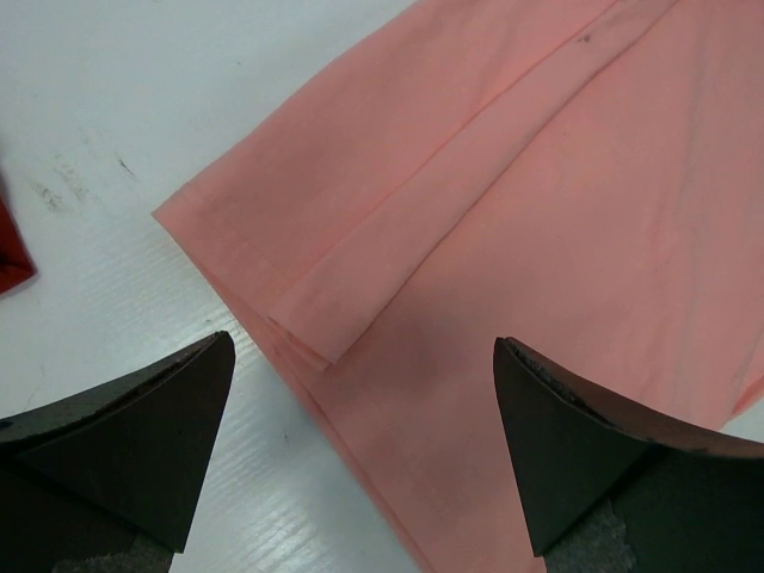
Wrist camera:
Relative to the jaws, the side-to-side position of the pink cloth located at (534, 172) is 4 in right.
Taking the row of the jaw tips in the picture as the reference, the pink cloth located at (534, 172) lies above it.
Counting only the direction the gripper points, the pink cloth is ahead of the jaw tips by 5 in.
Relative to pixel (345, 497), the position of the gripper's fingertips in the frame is higher.
